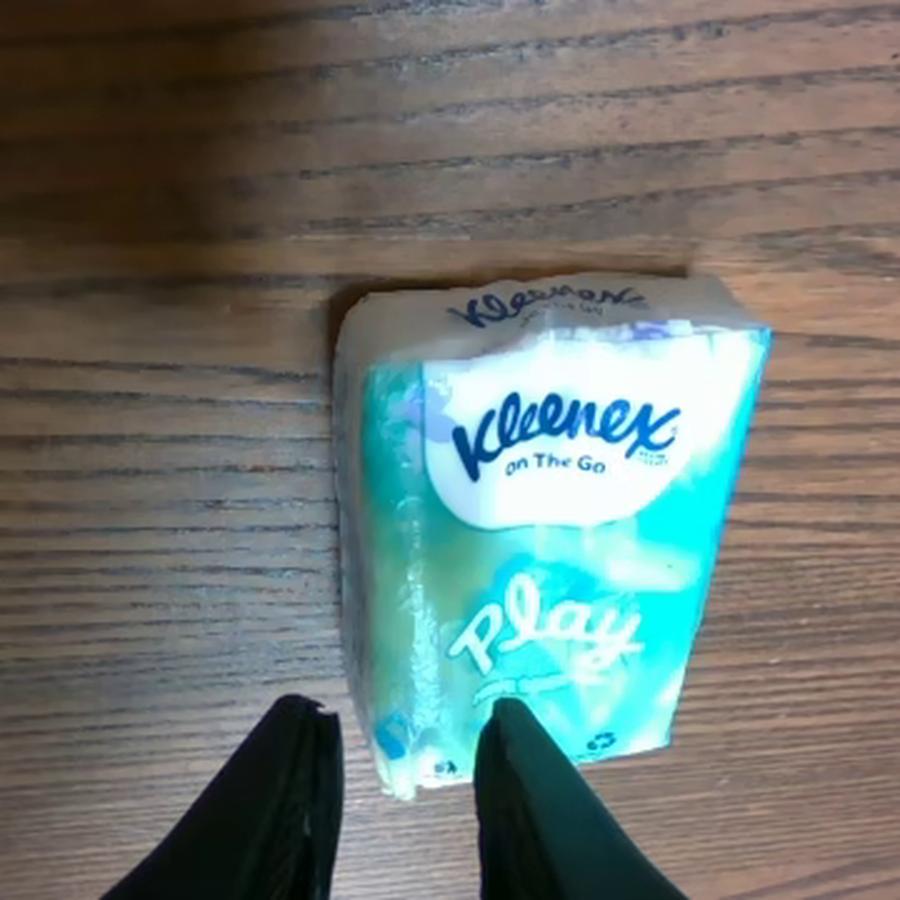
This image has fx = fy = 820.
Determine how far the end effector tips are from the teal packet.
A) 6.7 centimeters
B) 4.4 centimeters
B)
